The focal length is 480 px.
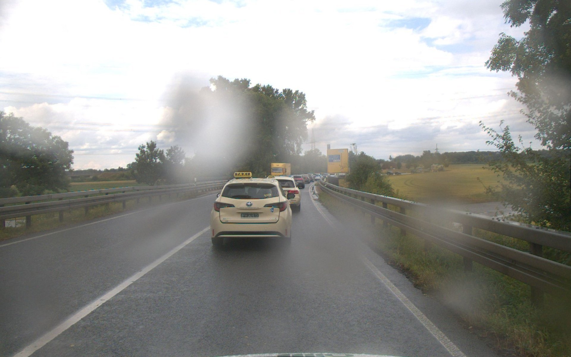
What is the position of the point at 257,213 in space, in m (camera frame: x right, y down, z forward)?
(-0.67, 0.73, 9.76)

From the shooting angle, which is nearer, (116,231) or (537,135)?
(537,135)

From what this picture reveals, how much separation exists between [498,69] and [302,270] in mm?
8902

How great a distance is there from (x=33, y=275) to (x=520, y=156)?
8556 millimetres

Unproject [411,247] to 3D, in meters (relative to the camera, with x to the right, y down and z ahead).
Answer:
(2.37, 1.35, 9.38)

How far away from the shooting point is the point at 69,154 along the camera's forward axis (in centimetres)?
4962

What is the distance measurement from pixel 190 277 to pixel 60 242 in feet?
17.8

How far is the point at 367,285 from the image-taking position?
6821mm

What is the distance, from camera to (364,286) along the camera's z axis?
6769 millimetres

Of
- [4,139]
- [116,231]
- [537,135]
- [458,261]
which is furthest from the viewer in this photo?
[4,139]

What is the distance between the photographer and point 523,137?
9.55 metres

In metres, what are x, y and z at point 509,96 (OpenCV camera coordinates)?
(4.05, -1.39, 8.86)

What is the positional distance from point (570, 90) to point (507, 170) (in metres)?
2.30

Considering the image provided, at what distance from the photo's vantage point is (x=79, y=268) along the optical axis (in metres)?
7.86

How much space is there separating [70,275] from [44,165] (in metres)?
45.4

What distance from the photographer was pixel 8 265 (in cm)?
826

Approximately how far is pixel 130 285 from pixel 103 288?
0.35 m

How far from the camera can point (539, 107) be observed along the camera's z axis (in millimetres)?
8401

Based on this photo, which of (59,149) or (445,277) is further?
(59,149)

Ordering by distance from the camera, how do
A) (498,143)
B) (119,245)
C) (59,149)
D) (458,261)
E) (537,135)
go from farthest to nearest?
(59,149) > (119,245) > (537,135) > (498,143) > (458,261)

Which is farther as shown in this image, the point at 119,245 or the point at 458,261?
the point at 119,245

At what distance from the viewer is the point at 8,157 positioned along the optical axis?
4509cm

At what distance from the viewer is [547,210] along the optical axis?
8.27 m
